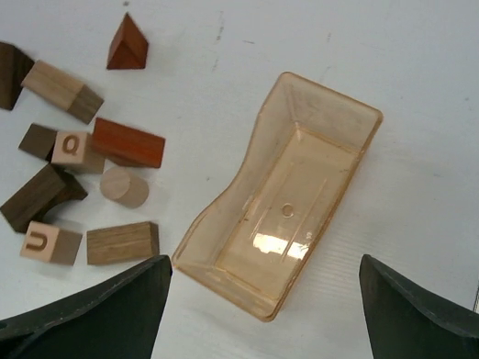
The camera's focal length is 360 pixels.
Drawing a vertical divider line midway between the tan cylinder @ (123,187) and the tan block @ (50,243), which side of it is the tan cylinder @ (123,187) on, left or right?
right
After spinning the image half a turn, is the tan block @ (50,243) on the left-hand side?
no
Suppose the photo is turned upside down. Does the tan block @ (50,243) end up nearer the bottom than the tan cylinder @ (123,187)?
no
